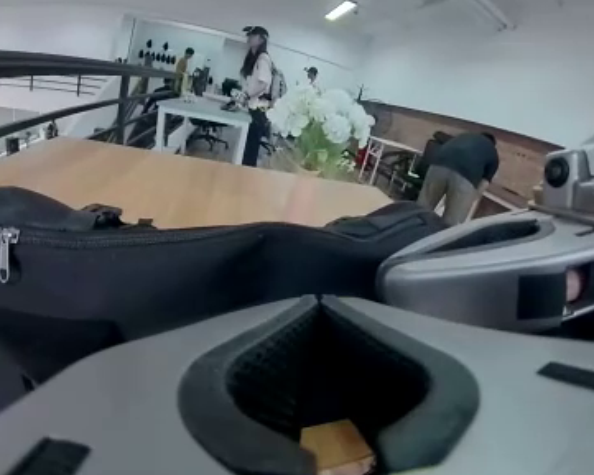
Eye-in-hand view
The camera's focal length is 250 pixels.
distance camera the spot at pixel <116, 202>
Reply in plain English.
The camera's distance to the spot at pixel <116, 202> comes out to 0.43 m.
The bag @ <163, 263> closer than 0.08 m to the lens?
no
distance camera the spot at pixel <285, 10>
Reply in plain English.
Measured from the camera, the spot at pixel <285, 10> is 3.77 m away.
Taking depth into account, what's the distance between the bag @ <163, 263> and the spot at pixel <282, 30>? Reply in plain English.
Measured point to point, the bag @ <163, 263> and the spot at pixel <282, 30> are 5.79 m apart.
